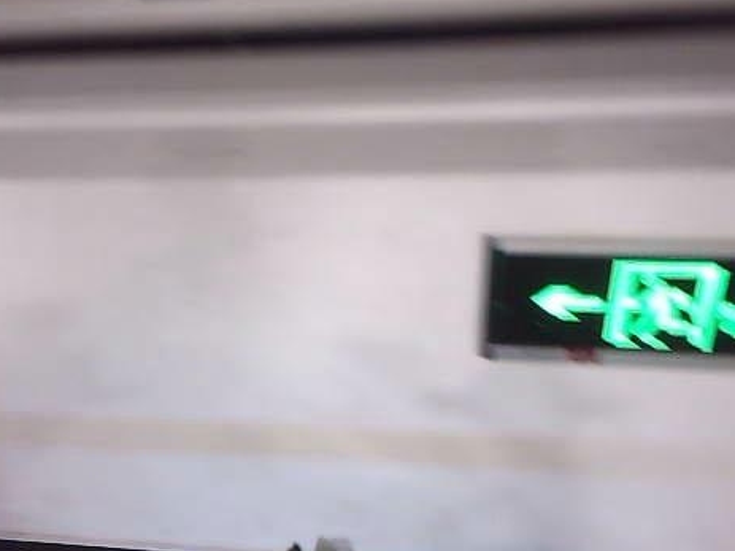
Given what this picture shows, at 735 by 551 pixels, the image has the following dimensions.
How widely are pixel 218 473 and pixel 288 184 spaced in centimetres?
49.1

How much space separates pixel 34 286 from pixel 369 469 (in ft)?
1.670

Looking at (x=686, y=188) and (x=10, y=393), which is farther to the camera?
(x=10, y=393)

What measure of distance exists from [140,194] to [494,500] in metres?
0.634

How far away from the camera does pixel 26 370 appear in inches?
39.64

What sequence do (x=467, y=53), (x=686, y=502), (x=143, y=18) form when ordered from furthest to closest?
(x=686, y=502) → (x=467, y=53) → (x=143, y=18)

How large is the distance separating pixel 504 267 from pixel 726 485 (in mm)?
452

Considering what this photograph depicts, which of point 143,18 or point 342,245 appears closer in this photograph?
point 143,18

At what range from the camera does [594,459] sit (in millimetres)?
958

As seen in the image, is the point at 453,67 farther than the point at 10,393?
No

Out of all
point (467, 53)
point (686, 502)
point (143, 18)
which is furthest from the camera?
point (686, 502)

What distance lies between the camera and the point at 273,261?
2.810 feet

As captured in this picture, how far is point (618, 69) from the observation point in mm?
695

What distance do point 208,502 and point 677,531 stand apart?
68.3cm

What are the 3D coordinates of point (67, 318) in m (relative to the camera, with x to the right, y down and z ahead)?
(-0.391, 0.056, 0.946)

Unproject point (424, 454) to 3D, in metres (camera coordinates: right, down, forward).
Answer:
(0.079, 0.247, 0.993)

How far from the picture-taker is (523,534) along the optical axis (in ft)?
3.460

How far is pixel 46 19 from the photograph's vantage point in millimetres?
367

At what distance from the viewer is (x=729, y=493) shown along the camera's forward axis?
3.161ft

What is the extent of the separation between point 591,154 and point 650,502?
52.6cm

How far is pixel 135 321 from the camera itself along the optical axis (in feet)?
3.063

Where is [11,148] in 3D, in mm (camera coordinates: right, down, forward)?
(-404, -144, 828)

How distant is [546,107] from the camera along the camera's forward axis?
722 mm
